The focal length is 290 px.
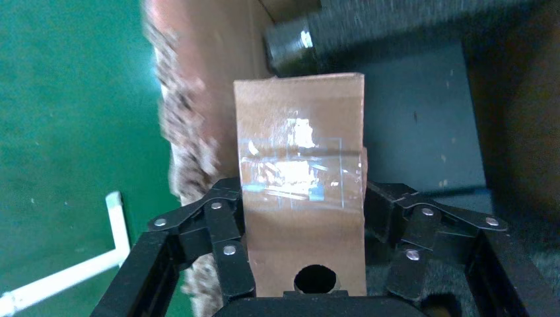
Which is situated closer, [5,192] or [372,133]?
[372,133]

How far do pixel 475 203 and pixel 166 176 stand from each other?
0.399m

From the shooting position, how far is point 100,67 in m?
0.399

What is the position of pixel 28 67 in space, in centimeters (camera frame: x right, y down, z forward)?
(-37.8, -14.3, 42.7)

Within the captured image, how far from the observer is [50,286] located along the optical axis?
0.488 metres

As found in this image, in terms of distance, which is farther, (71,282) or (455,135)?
(71,282)

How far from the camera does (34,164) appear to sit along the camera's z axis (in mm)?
457

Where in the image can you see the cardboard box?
(300,191)

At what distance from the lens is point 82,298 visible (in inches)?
19.06

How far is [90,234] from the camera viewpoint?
454 millimetres

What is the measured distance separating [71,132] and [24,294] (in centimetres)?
31.4

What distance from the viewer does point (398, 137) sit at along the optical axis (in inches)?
13.91

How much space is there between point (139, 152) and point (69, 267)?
251 mm

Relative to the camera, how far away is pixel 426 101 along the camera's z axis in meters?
0.341

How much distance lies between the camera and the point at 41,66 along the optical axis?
42.2 centimetres

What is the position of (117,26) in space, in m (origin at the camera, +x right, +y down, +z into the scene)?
(-0.219, -0.182, 0.382)

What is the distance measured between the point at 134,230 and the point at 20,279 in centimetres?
27.0
